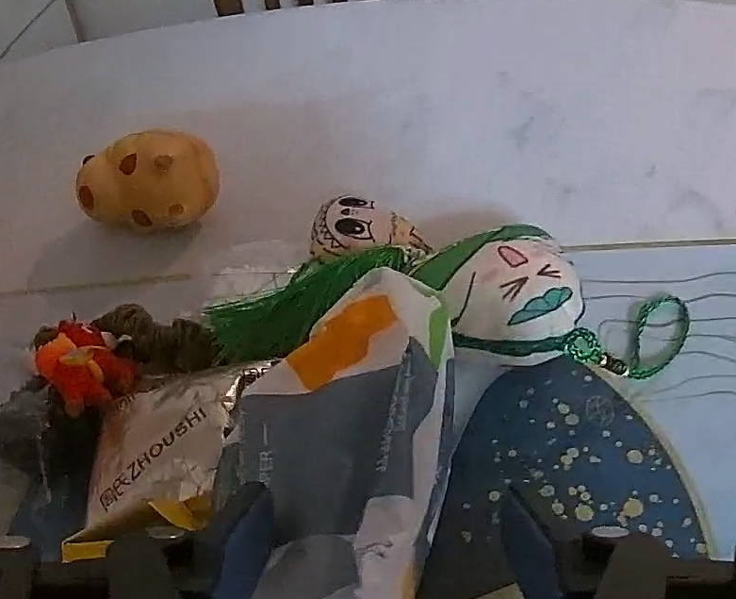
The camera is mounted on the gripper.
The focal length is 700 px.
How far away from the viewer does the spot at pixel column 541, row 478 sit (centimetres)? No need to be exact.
Roughly 22 centimetres

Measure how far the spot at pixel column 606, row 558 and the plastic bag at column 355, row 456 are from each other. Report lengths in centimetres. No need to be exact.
Roughly 7 centimetres

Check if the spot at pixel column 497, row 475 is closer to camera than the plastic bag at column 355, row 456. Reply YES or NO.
NO

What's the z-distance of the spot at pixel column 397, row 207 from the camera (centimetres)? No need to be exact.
Roughly 33 centimetres

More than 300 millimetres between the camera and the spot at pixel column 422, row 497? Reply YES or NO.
NO

